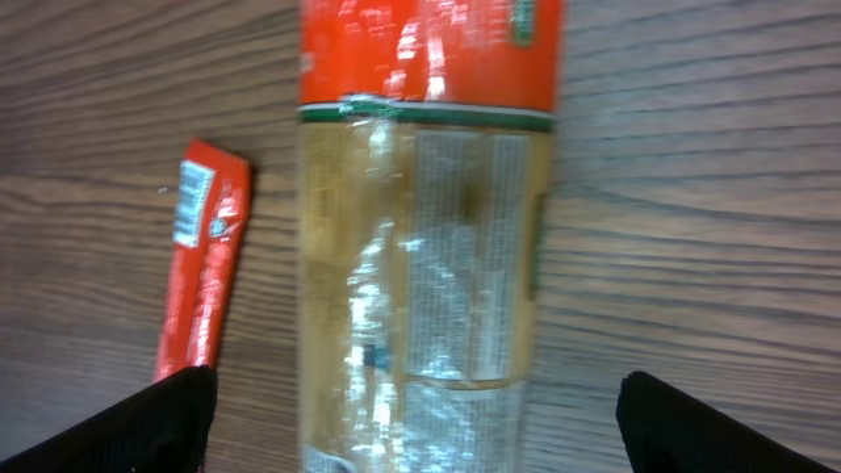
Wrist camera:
**Fingertips to the red packet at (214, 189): how far (inches)? Roughly is fine.**
5

